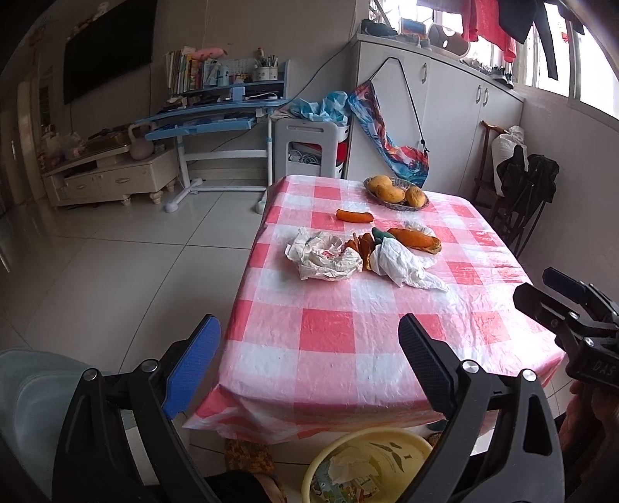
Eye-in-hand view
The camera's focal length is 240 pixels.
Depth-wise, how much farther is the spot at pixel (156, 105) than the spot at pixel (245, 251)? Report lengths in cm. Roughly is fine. Roughly 20 cm.
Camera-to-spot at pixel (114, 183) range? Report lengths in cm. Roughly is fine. I'd estimate 119 cm.
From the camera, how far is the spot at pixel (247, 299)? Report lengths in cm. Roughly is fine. About 26 cm from the camera.
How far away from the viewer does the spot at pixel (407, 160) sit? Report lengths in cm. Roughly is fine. I'd estimate 119 cm.
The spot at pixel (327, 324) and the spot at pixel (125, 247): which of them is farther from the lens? The spot at pixel (125, 247) is the more distant one.
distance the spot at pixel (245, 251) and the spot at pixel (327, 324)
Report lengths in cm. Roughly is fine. 83 cm or so.
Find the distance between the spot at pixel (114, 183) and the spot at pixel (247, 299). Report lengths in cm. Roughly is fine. Roughly 165 cm in a straight line.
